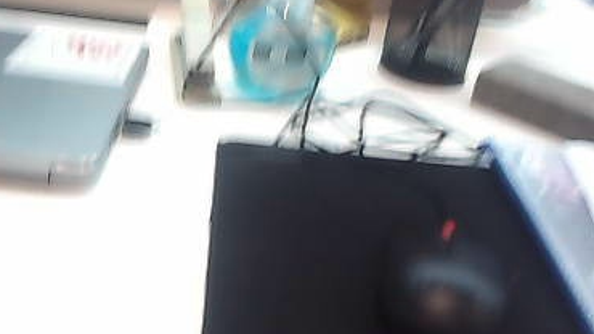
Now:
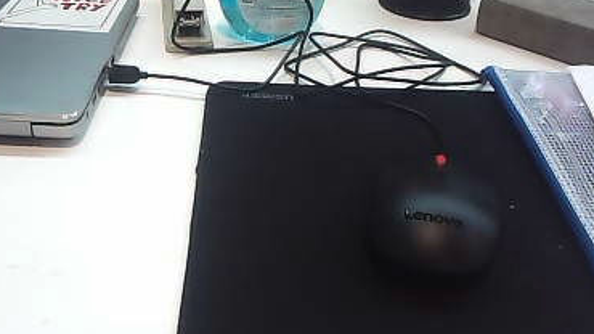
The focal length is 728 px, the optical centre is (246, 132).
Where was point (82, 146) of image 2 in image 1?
[96, 190]
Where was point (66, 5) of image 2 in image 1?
[81, 52]
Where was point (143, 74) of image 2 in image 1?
[155, 124]
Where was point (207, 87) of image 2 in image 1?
[217, 141]
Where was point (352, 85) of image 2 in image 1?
[356, 154]
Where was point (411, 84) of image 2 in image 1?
[414, 152]
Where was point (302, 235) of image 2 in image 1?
[313, 295]
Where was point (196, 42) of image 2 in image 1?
[205, 93]
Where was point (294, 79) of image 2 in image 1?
[300, 143]
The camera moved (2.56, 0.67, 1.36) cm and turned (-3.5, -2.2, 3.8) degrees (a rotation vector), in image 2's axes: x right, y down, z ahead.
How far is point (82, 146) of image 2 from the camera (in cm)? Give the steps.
Same point in image 1: (96, 190)
Lens distortion: small
Corrected for the turn = (96, 190) rotated by (3.5, 2.2, -3.8) degrees = (128, 154)
Disparity in x = 128 − 82 = 46 px
Pixels from centre = 128 − 246 = -118 px
Depth = (focal length × move right − pixels from centre × move ahead) / disparity = (728 × 2.56 − (-118) × 1.36) / 46 = (1863.68 − (-160.48)) / 46 = 2024.16 / 46 = 44.0 cm
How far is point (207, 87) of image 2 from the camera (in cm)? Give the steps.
Same point in image 1: (217, 141)
Lens distortion: small
Corrected for the turn = (217, 141) rotated by (3.5, 2.2, -3.8) degrees = (244, 98)
Disparity in x = 244 − 207 = 37 px
Pixels from centre = 244 − 246 = -2 px
Depth = (focal length × move right − pixels from centre × move ahead) / disparity = (728 × 2.56 − (-2) × 1.36) / 37 = (1863.68 − (-2.72)) / 37 = 1866.4 / 37 = 50.4 cm
